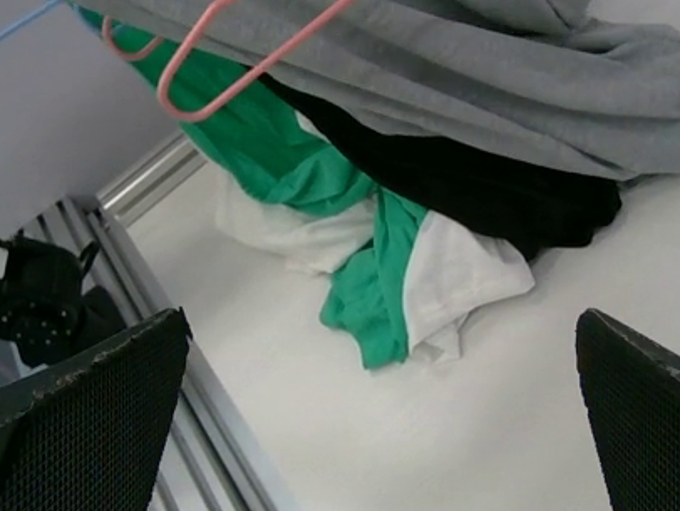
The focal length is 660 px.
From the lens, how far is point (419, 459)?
486mm

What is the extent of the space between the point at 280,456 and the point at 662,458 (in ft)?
1.529

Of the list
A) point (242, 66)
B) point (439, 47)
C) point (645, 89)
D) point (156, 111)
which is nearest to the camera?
point (439, 47)

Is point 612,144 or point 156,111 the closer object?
point 612,144

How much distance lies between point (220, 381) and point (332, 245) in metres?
0.160

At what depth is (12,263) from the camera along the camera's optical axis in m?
0.574

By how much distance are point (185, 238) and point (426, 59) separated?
0.405 m

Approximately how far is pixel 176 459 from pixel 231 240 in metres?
0.234

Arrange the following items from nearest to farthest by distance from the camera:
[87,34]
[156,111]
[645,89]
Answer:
[645,89] < [87,34] < [156,111]

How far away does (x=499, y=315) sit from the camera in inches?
20.66

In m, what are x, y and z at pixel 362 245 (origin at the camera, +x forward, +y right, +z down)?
(0.584, 0.021, -0.009)

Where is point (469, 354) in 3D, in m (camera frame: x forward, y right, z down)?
(0.517, 0.103, 0.078)

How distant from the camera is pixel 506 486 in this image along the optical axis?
44.8 centimetres

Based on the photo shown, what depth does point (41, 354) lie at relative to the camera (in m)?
0.588

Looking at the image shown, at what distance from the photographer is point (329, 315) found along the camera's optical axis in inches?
22.77

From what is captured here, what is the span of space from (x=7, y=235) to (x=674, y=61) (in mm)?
811

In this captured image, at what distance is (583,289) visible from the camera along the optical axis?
507mm

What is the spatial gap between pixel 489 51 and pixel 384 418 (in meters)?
0.286

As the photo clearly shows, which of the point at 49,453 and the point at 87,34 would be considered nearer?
the point at 49,453

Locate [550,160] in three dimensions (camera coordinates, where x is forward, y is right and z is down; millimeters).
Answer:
(491, 162, -73)

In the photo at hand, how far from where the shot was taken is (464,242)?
498 mm

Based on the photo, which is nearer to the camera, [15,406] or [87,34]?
[15,406]

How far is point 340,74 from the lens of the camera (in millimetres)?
402
